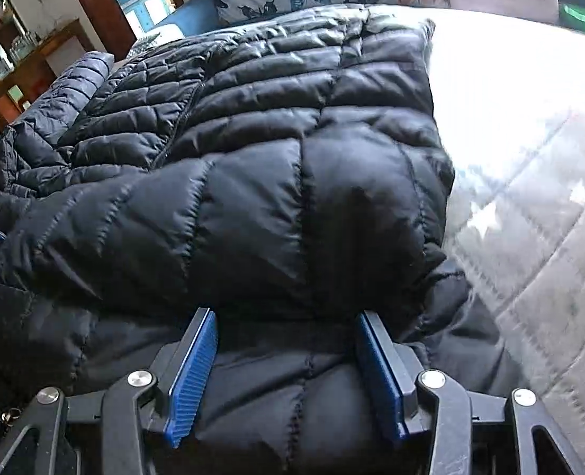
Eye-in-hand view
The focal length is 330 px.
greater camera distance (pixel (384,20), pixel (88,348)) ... Pixel (384,20).
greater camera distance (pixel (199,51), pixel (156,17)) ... Pixel (156,17).
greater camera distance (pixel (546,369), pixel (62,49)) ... Pixel (62,49).
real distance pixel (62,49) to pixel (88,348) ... 2732 mm.
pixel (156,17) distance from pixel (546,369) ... 3276 mm.
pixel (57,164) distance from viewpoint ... 271 mm.
